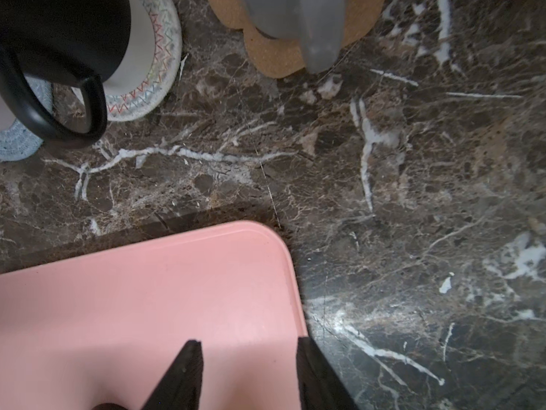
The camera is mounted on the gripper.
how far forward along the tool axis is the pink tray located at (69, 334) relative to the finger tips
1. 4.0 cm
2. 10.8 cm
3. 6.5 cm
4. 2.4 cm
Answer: 2
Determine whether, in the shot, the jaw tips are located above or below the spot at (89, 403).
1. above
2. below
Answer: 1
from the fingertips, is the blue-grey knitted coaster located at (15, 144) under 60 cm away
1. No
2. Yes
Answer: 2
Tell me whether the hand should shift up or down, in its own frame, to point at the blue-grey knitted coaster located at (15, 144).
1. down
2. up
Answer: 2
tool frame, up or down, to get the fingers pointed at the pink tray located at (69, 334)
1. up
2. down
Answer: 2
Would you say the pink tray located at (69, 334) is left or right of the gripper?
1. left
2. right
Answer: 1
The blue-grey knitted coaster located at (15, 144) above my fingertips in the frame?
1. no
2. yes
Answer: 2
